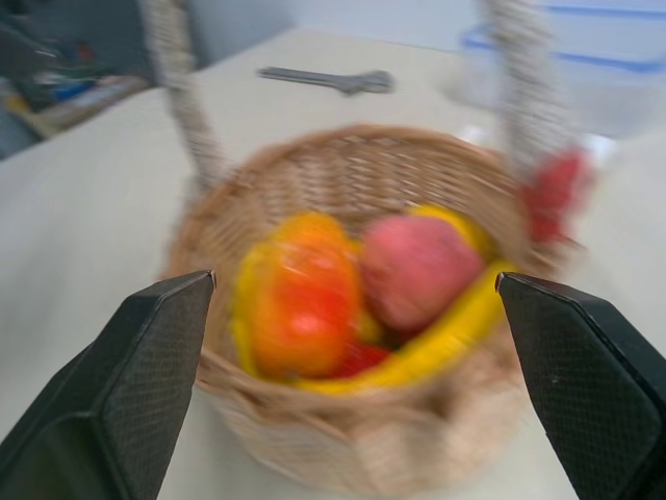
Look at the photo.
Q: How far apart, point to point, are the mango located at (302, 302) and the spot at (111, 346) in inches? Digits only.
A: 4.8
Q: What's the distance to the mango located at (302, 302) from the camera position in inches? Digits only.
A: 7.2
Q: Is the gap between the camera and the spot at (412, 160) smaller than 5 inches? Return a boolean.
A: false
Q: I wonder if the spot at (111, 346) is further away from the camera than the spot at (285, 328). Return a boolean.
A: false
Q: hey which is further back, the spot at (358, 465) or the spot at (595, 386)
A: spot at (358, 465)
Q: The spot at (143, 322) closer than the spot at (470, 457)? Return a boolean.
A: true
